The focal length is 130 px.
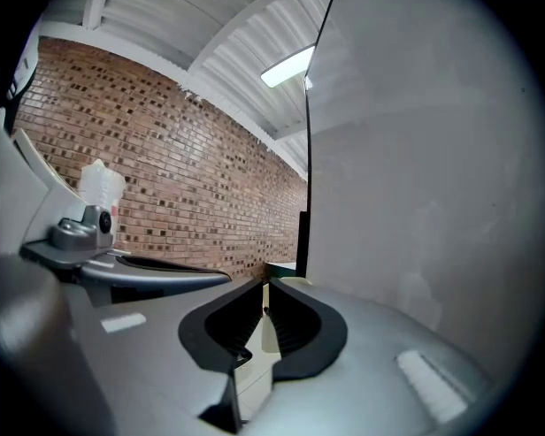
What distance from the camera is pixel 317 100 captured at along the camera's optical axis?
299mm

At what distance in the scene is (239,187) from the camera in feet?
5.351

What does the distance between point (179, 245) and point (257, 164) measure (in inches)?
58.05

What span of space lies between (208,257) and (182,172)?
885mm

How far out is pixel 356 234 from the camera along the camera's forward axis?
0.186 m

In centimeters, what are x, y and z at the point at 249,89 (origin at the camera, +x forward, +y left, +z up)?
(142.6, 31.3, 181.9)

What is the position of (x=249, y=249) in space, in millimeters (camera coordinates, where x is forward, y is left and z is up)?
(1773, 305, -434)

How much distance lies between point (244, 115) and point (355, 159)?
82.70 inches

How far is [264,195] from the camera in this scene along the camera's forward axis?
2.024 metres

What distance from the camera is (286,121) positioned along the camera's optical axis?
2063 millimetres

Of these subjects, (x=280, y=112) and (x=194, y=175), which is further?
(x=280, y=112)

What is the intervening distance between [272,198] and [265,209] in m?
0.266

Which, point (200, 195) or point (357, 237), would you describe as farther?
point (200, 195)

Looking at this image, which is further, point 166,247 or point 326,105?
point 166,247

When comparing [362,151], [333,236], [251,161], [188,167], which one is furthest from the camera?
[251,161]

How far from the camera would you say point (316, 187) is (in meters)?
0.304

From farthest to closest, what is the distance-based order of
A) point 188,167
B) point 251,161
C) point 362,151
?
point 251,161, point 188,167, point 362,151

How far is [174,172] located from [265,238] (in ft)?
4.915

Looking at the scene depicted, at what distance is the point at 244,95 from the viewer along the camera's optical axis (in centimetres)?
152.5

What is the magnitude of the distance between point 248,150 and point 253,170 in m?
0.288

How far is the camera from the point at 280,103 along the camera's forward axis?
5.539ft

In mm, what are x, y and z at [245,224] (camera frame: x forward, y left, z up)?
(1713, 351, -82)

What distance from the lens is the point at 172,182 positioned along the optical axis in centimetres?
99.1
